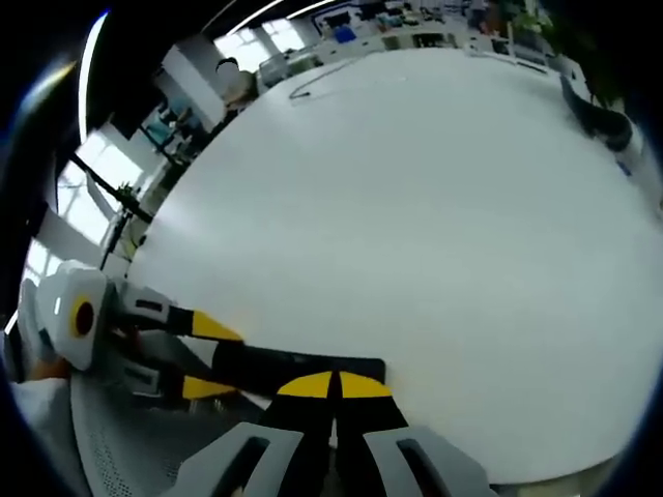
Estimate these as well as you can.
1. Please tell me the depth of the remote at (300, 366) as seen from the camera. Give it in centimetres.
13.8 cm
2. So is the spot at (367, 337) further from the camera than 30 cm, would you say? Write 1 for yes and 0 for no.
0
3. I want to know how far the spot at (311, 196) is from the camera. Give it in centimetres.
23.7 cm
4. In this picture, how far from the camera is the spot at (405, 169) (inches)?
8.0 in
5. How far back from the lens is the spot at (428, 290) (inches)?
5.6 in
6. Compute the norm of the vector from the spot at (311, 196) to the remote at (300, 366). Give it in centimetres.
17.8 cm
